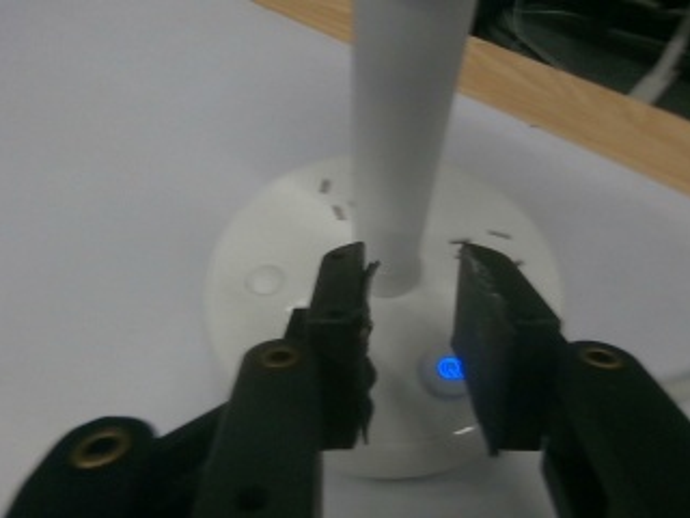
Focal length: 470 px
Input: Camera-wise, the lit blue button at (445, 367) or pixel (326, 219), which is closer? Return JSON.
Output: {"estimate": "lit blue button at (445, 367)"}
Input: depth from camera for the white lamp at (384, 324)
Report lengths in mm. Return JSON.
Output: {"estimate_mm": 139}
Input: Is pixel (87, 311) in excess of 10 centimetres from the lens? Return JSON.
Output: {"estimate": true}
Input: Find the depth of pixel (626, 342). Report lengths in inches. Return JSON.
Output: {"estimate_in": 6.6}
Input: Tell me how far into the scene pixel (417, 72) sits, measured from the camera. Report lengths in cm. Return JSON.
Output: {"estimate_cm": 8.8}
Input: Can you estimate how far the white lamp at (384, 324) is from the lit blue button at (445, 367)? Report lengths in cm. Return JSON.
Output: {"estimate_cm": 2.1}
